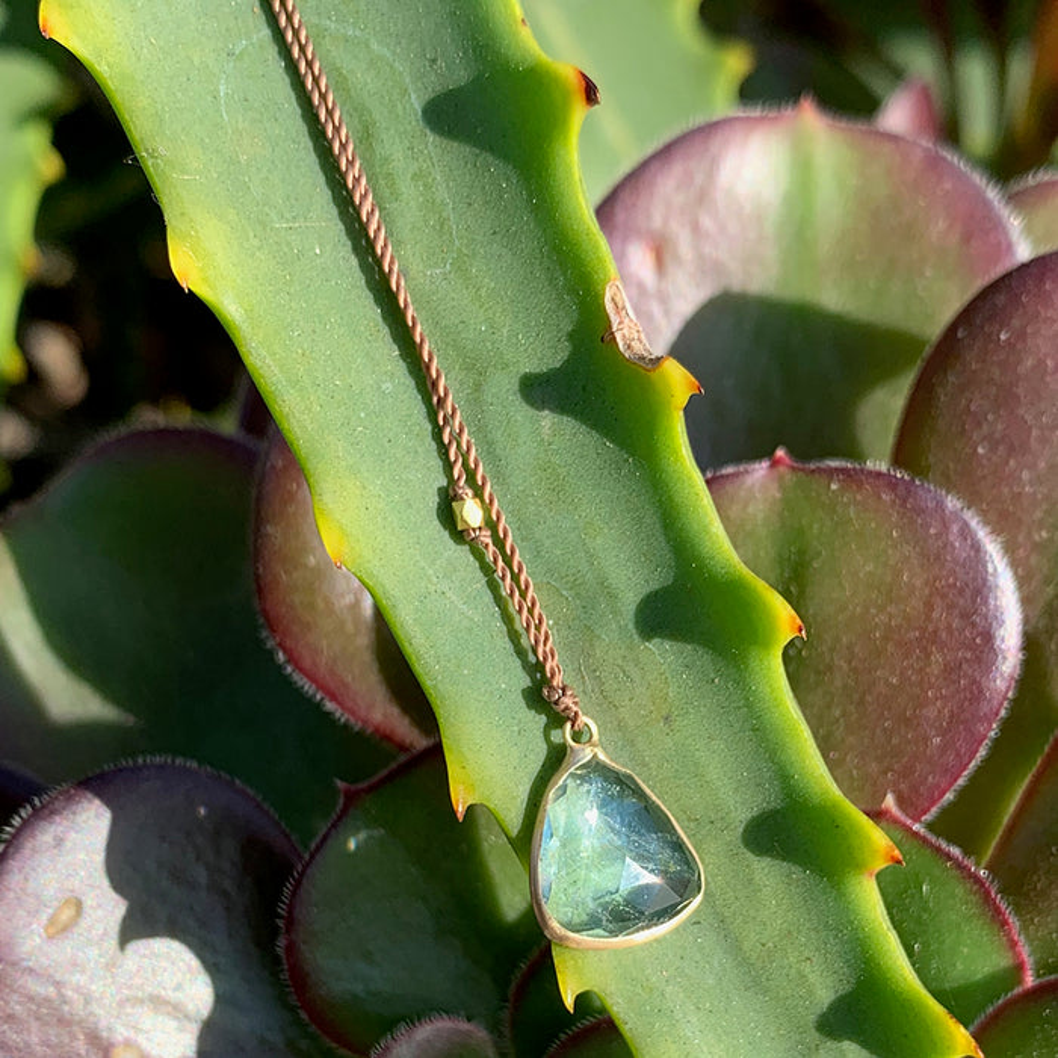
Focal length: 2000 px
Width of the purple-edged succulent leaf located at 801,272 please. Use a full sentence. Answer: In reality, the purple-edged succulent leaf located at 801,272 is 1.2 in wide.
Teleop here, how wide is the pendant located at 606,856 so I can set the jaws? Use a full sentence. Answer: For the pendant located at 606,856, the width is 0.4 in.
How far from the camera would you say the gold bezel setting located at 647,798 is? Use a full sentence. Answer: The camera's distance to the gold bezel setting located at 647,798 comes out to 5.3 in.
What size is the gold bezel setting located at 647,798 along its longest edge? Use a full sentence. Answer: From one end to the other, the gold bezel setting located at 647,798 is roughly 0.6 in.
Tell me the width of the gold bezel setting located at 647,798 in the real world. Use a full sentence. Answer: The gold bezel setting located at 647,798 is approximately 0.4 in in width.
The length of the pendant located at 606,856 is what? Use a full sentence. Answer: Measured along its longest side, the pendant located at 606,856 is about 0.6 in.
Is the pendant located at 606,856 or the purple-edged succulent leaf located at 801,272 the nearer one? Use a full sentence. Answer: Comparing the pendant located at 606,856 with the purple-edged succulent leaf located at 801,272, the nearer to the camera is the pendant.
